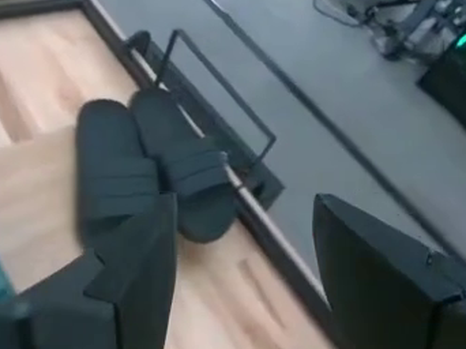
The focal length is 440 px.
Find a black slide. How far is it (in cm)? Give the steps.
Pixel: (192, 161)
Edge pixels: (160, 172), (215, 149)
Size in pixels = sqrt((215 - 160)**2 + (172 - 149)**2) = 60 px
True size ~ 7.7 cm
Depth = focal length * true size / size in pixels = 440 * 7.7 / 60 = 56.5 cm
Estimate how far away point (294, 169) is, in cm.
194.4
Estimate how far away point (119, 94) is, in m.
0.72
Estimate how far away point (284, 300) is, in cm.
58.0
